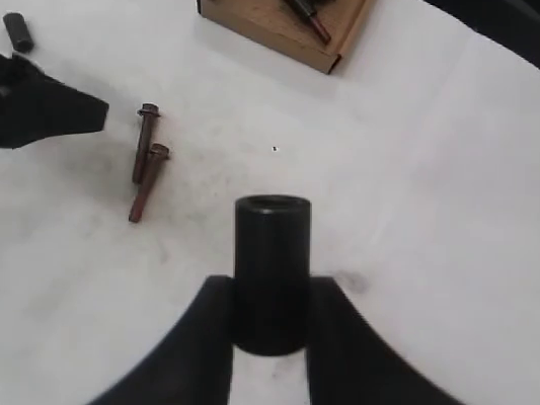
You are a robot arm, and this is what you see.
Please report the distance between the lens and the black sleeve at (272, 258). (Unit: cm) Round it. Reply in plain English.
From the lens, the black sleeve at (272, 258) is about 11 centimeters away.
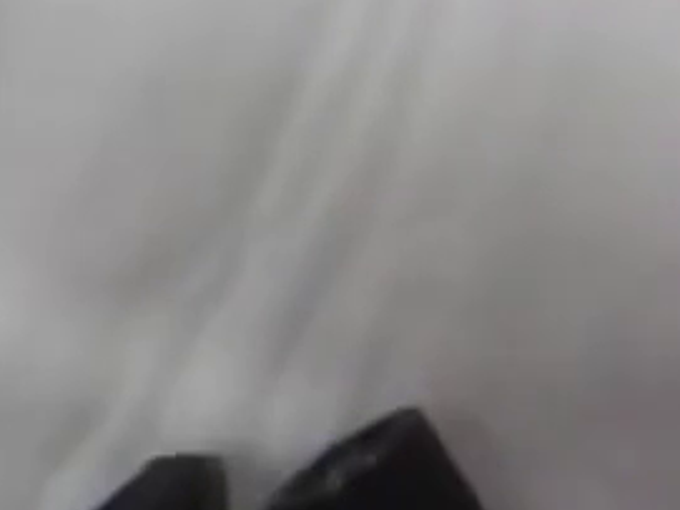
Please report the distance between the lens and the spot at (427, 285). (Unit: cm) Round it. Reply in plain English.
From the lens, the spot at (427, 285) is about 13 centimeters away.
